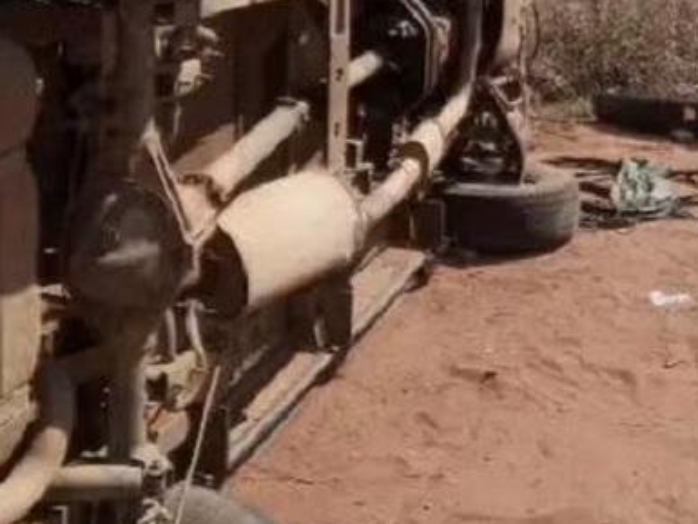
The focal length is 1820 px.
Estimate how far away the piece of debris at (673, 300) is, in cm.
814.1
